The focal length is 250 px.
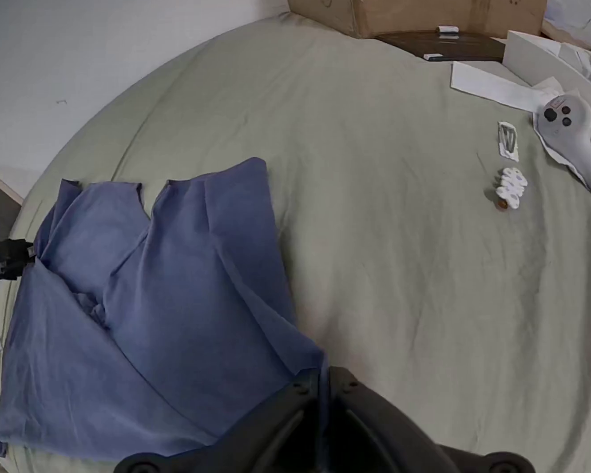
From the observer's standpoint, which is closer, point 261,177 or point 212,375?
point 212,375

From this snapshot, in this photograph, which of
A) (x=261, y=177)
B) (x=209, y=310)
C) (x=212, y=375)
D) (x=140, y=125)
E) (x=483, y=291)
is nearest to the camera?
(x=483, y=291)

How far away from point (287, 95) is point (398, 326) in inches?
10.48

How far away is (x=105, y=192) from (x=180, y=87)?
279 mm

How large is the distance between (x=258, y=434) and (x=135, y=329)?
6.07 inches

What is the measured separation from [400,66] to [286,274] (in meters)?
0.298

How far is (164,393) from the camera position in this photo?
0.133m

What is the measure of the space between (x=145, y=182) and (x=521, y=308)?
35.4 cm

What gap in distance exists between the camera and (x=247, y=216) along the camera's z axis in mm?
179

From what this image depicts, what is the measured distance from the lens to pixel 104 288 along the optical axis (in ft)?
0.633

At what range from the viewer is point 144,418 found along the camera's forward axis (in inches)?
4.93

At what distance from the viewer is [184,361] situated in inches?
5.51

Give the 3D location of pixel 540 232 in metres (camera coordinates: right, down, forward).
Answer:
(0.163, -0.009, 0.116)

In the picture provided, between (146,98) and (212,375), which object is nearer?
(212,375)

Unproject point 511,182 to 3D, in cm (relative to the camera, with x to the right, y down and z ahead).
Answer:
(15.5, -4.6, 13.6)

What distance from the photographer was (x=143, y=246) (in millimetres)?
203

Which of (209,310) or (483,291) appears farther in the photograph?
(209,310)

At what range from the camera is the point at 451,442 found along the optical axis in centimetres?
7.8

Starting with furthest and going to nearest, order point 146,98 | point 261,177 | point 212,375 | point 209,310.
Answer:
point 146,98
point 261,177
point 209,310
point 212,375

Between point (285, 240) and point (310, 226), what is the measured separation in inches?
0.73

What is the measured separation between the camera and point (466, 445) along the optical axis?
74 millimetres

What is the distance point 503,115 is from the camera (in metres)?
0.178

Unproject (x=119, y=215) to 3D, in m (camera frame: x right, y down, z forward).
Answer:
(-0.194, -0.028, 0.237)
